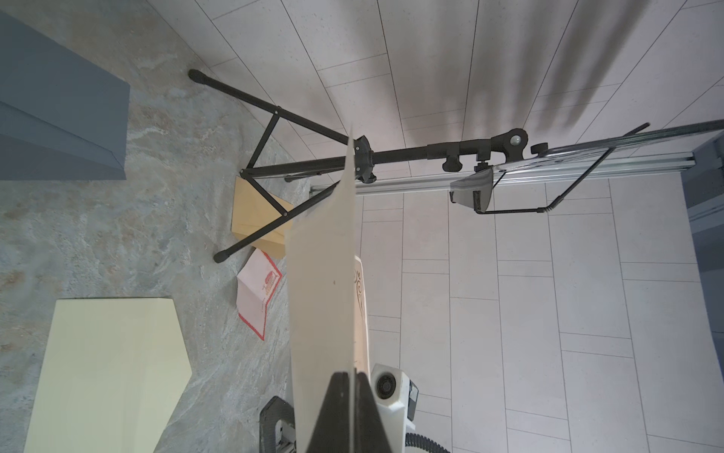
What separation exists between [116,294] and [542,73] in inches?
28.37

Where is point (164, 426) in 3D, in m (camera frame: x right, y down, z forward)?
(-0.284, 0.268, 0.383)

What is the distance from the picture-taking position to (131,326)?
34.3 cm

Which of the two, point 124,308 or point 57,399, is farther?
point 124,308

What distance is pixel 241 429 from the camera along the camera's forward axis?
0.534m

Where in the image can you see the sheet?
(325, 282)

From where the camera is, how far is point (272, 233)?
24.61 inches

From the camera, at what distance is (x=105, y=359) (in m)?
0.316

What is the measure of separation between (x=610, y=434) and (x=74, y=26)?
1072 millimetres

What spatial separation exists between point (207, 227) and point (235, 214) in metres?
0.070

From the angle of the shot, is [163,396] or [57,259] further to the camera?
[163,396]

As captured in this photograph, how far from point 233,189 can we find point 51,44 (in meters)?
0.278

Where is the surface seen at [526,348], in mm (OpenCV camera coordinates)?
(415, 244, 596)

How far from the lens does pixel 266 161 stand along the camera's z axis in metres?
0.612

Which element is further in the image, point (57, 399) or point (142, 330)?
point (142, 330)

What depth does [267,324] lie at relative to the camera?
61.5cm

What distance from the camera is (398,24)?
37.9 cm

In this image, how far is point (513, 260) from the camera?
0.646 m
